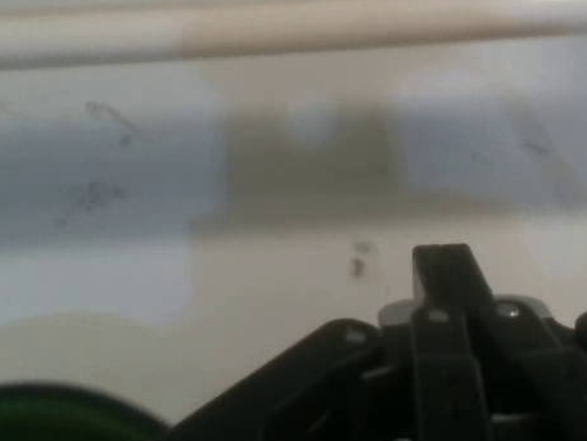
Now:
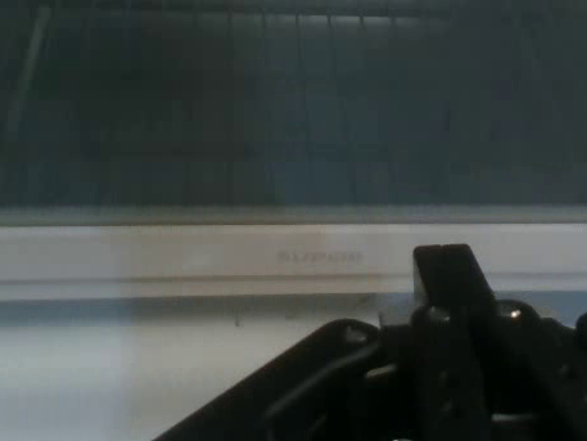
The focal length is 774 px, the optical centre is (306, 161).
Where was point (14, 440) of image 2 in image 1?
out of view
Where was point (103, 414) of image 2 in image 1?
out of view
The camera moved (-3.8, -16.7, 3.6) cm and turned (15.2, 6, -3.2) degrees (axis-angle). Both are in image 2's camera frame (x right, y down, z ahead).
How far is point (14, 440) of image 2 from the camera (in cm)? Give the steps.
Same point in image 1: out of view, so can't triangulate
Depth by eye ≈ 37.5 cm
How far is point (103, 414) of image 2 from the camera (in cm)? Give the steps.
Same point in image 1: out of view, so can't triangulate
Depth by eye ≈ 38.7 cm
